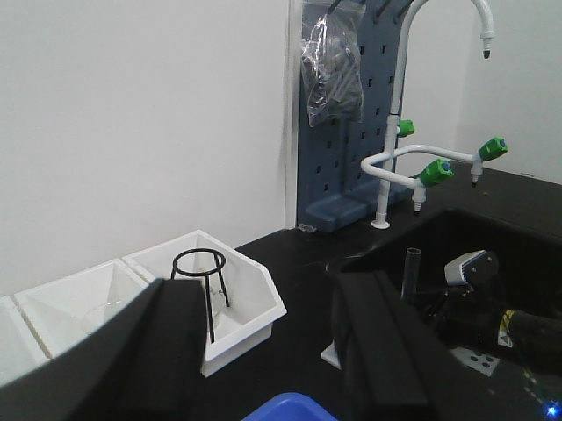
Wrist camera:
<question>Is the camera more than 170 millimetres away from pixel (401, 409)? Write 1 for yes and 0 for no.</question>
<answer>0</answer>
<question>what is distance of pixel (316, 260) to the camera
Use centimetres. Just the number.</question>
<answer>92.8</answer>
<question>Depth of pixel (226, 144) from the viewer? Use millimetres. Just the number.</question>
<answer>877</answer>
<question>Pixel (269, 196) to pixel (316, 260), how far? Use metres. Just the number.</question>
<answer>0.186</answer>
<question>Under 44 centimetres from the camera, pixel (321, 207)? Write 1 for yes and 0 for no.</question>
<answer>0</answer>
